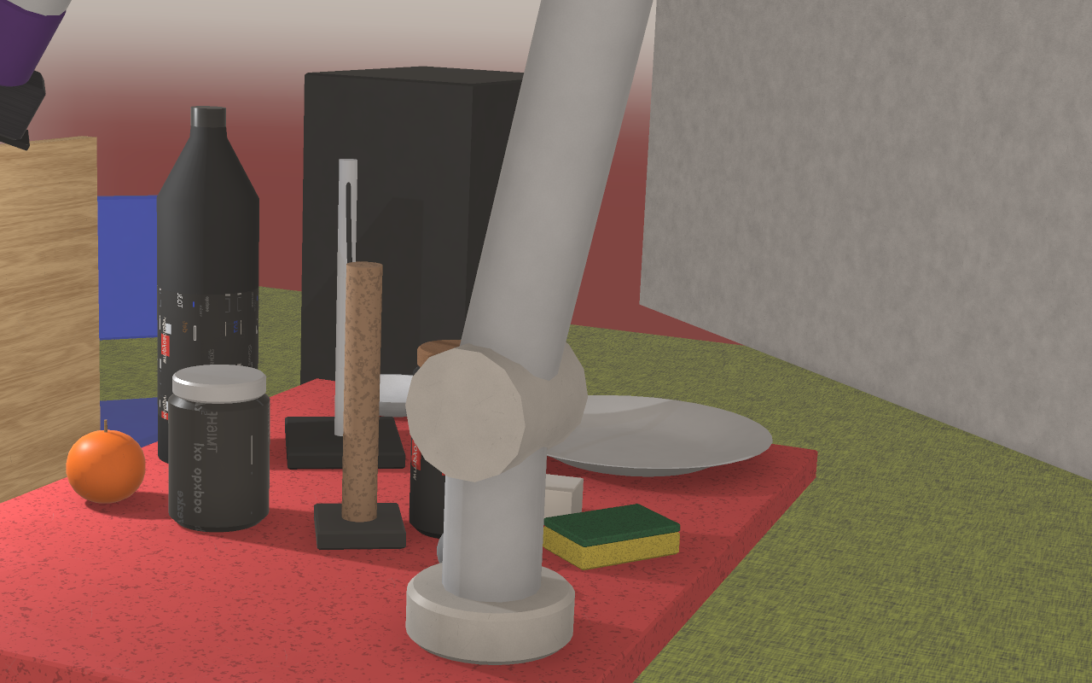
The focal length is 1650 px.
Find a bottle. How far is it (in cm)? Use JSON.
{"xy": [206, 260], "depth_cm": 140.9}
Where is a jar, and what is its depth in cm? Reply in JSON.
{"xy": [218, 447], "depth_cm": 126.3}
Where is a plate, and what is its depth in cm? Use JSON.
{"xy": [658, 437], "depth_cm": 160.0}
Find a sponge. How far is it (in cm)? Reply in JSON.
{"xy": [611, 536], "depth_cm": 124.0}
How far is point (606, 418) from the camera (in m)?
1.643
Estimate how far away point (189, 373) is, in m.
1.289
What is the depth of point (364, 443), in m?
1.263
